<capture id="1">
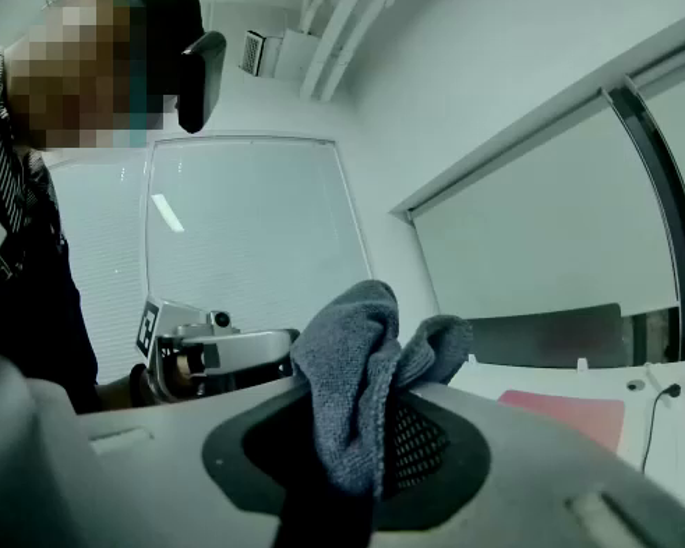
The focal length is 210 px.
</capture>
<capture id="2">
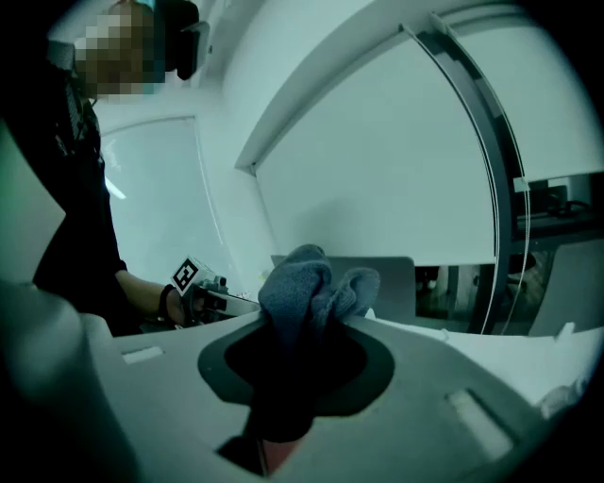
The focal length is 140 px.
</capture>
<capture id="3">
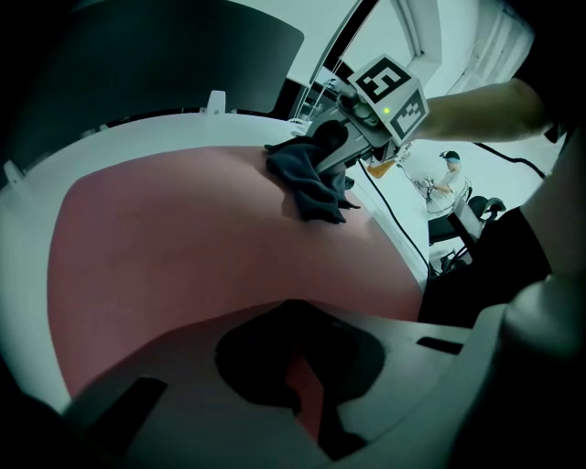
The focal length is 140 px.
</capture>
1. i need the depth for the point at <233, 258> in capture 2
966 mm.
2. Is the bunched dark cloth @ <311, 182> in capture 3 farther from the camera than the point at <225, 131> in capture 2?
No.
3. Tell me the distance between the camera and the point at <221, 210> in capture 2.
939 mm.
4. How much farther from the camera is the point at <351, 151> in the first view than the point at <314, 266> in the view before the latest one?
1242 mm.
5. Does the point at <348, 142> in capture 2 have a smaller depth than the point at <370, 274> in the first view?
Yes.
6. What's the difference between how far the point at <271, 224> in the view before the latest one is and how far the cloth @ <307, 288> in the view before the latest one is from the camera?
992 mm.
